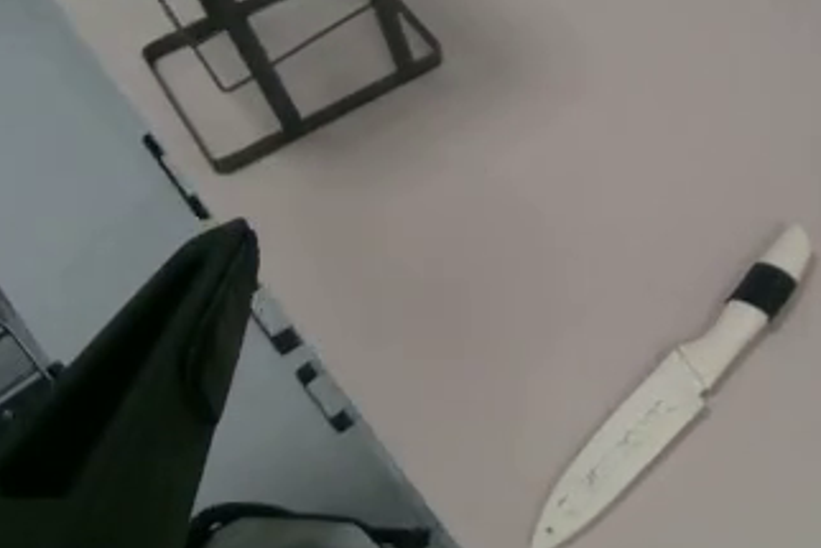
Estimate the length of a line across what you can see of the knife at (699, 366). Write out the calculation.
Real size ~ 19.1 cm
Opposite edges: (530, 547), (809, 250)
Size in pixels = sqrt((809 - 530)**2 + (547 - 250)**2) = 407 px
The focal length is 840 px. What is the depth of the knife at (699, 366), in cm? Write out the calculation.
Distance from the camera = focal length * real size / size in pixels = 840 * 19.1 / 407 = 39.4 cm
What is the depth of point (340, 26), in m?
0.516
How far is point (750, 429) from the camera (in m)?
0.371
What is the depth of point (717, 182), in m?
0.433
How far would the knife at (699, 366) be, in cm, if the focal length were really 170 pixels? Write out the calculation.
Distance from the camera = focal length * real size / size in pixels = 170 * 19.1 / 407 = 8.0 cm
